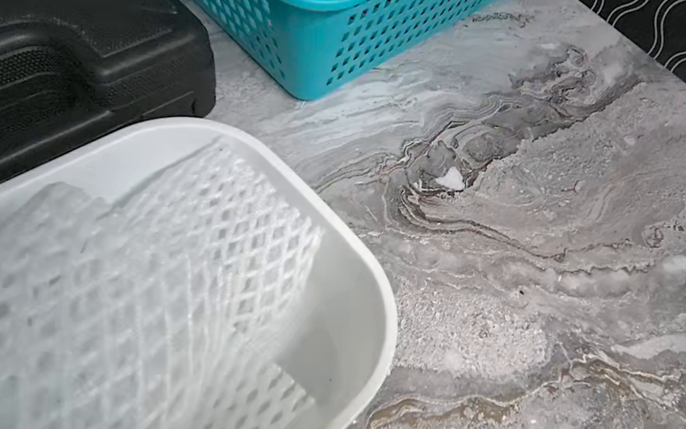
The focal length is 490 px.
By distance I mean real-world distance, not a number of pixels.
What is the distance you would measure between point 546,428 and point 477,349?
5.5 centimetres

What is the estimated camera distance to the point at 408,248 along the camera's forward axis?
30.5 centimetres

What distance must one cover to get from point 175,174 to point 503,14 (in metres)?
0.362

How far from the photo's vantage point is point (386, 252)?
0.986 feet

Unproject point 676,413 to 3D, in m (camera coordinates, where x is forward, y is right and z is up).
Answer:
(0.262, 0.202, -0.113)

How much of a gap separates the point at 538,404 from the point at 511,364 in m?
0.025

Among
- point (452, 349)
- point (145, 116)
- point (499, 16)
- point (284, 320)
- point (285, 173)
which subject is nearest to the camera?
point (284, 320)

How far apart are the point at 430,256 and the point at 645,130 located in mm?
250

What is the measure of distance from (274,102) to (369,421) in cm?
21.6

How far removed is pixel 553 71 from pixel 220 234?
346 millimetres

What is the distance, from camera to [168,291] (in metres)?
0.189

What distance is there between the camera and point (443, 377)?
0.856ft

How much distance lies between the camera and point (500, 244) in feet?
1.036

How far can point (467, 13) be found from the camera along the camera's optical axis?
0.439 m

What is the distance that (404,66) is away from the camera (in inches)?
15.76

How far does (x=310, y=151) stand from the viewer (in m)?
0.338

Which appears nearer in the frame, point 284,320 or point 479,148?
point 284,320

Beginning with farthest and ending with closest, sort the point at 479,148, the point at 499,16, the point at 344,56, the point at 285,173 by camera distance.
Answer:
the point at 499,16 > the point at 479,148 > the point at 344,56 > the point at 285,173

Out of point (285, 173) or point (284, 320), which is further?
point (285, 173)

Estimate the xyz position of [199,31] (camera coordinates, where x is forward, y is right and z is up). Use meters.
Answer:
(0.291, -0.077, 0.094)

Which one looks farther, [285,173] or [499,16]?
[499,16]

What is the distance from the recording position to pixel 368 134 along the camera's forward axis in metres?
0.354

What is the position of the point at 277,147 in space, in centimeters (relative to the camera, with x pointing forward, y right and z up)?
(33.6, -4.1, 4.1)
